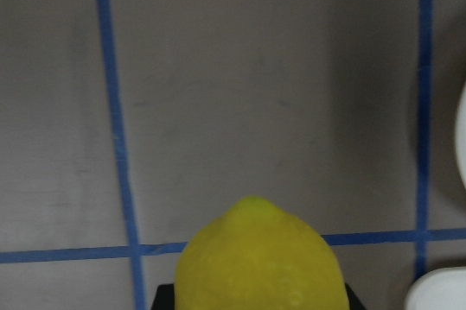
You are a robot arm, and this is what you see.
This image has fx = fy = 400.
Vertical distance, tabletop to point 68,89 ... 0.0 cm
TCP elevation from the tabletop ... 16.6 cm
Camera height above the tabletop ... 31.1 cm
